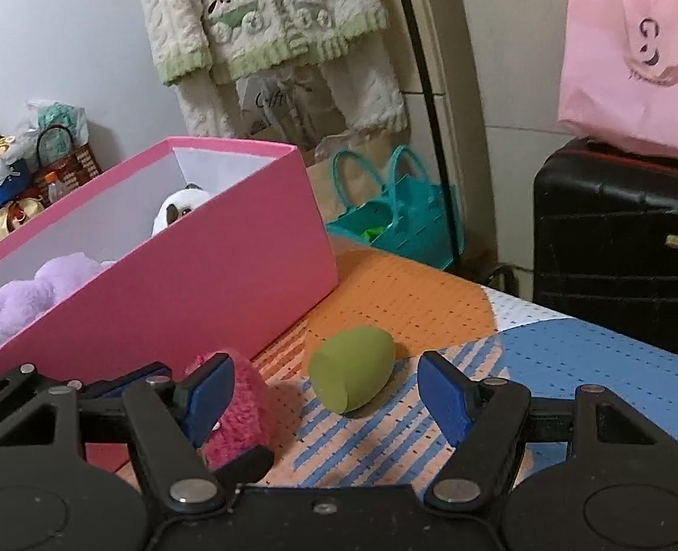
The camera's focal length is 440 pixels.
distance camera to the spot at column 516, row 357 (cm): 23.6
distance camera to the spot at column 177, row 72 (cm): 83.1
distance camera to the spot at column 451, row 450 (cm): 20.1
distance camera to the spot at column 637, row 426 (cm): 6.9
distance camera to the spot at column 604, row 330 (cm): 23.2
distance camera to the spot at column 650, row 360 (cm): 20.3
